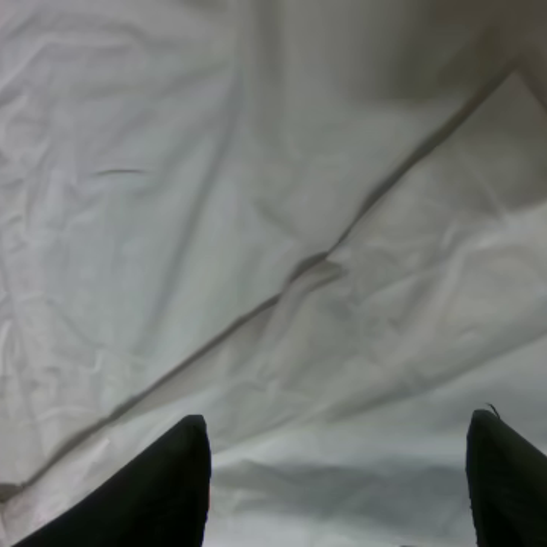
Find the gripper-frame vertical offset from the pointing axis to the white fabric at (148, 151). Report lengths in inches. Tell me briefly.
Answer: The gripper should go 1.1 inches up.
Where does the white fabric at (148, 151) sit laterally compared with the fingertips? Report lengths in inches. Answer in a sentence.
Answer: Measured left/right from the fingertips, the white fabric at (148, 151) sits 3.4 inches to the left.
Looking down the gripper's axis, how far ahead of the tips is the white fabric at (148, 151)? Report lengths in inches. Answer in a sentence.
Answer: Only counting the approach direction, the white fabric at (148, 151) is forward of the fingertip plane by 6.2 inches.
